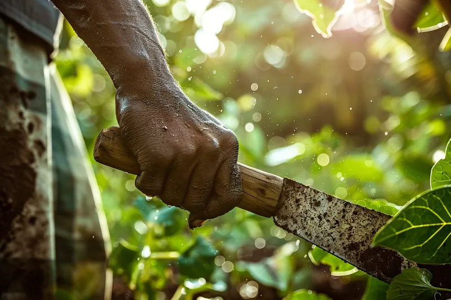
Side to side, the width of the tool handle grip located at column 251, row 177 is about 3.5 cm.
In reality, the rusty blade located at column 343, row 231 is 4.5 cm wide.
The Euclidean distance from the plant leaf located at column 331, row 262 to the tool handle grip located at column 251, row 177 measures 14.5 cm.
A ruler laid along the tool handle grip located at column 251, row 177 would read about 15.8 cm.
